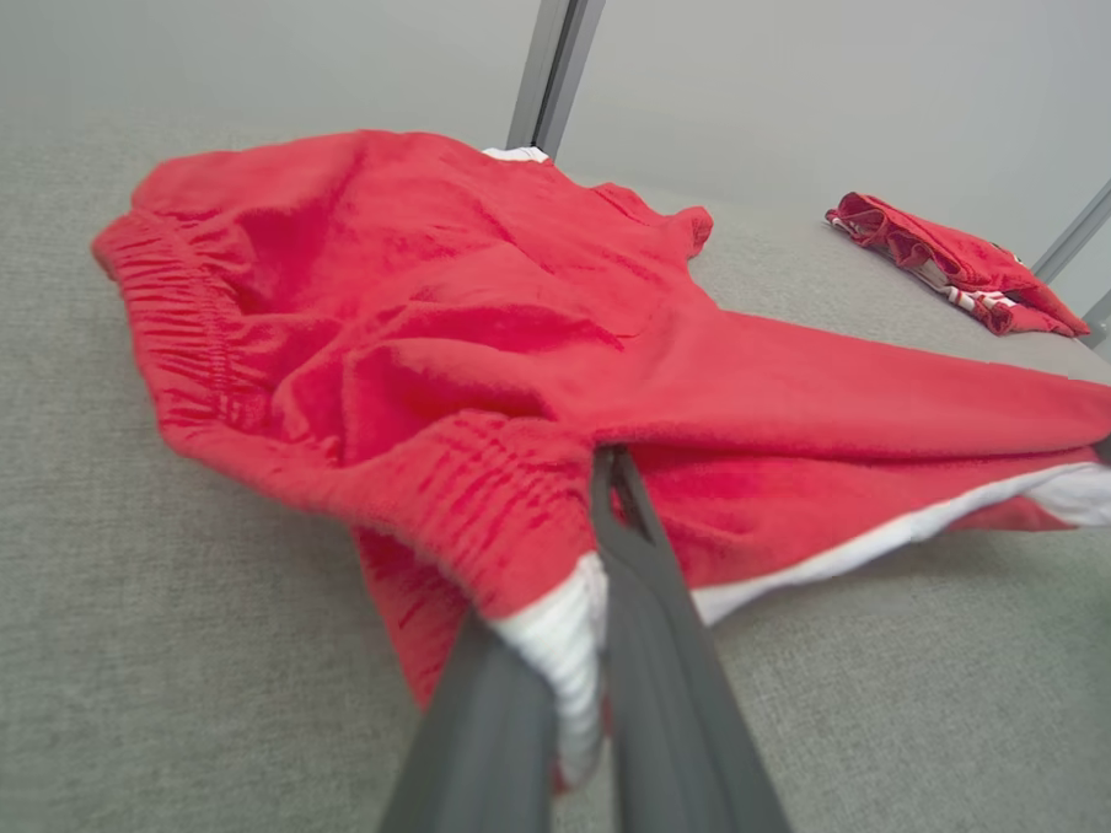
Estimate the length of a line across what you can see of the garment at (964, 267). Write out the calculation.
Actual size ≈ 21.9 cm
Edges: (851, 193), (1069, 336)
Size in the image = √((1069 − 851)² + (336 − 193)²) = 261 px
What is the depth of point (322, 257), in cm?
21.0
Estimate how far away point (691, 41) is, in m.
0.68
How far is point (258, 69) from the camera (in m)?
0.57
